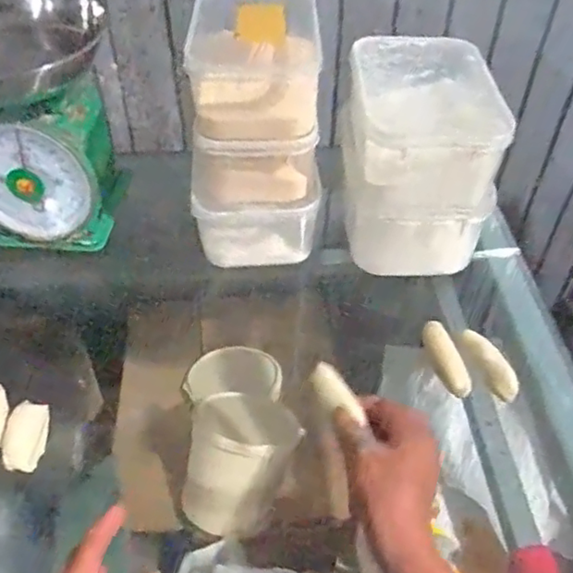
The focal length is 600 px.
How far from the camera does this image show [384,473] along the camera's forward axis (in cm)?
39.1

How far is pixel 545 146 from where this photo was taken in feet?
3.963

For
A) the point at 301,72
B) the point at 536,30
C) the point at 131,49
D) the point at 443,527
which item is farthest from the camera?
the point at 536,30

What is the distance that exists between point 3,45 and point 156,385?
71.6 centimetres

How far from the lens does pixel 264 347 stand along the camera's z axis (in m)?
1.300

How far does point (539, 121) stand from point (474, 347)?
2.565 feet

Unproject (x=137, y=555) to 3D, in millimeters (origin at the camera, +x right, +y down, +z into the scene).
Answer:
(-230, 415, 923)

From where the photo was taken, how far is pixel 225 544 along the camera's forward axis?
939mm

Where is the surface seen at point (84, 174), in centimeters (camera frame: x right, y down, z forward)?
(-21.6, -12.0, 64.2)

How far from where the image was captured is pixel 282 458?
99.1 centimetres

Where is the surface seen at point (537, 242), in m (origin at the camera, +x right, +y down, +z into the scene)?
(0.574, -0.100, 1.372)

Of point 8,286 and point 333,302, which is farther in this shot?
point 333,302

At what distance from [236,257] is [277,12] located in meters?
0.251

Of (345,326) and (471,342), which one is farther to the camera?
(345,326)

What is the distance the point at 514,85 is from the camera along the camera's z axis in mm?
1127

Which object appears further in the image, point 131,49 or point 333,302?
point 333,302

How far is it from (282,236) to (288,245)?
0.016m

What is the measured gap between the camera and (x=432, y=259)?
669 mm

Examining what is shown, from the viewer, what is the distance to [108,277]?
1135 millimetres

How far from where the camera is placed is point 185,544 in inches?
36.89

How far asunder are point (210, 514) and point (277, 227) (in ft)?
1.762

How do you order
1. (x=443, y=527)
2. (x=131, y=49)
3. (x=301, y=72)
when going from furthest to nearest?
(x=131, y=49)
(x=443, y=527)
(x=301, y=72)

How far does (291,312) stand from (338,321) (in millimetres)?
109
